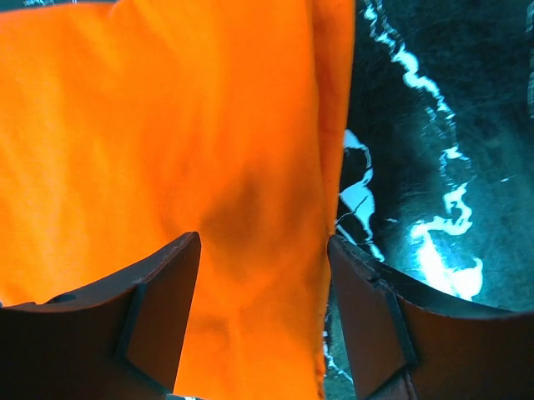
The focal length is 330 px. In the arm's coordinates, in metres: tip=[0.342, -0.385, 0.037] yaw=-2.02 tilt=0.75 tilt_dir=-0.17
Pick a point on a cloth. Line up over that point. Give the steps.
Cloth: pixel (160, 120)
Spot straight below the gripper: (264, 244)
Error right in the picture: about -0.050 m
Error up in the picture: about 0.056 m
Picture right, in the arm's axes = (cos(yaw), sin(yaw)) = (cos(-2.02), sin(-2.02)) = (-0.434, -0.901)
Picture up, in the arm's axes = (-sin(yaw), cos(yaw)) = (0.901, -0.434)
Move = error right * picture right + error up * picture up = -0.050 * (-0.434, -0.901) + 0.056 * (0.901, -0.434) = (0.072, 0.021) m
Target = tip + move = (0.342, -0.385) + (0.072, 0.021) = (0.414, -0.364) m
Distance to move = sqrt(0.072^2 + 0.021^2) = 0.075 m
Lined up already (within 0.02 m)? 0.075 >= 0.02, so no
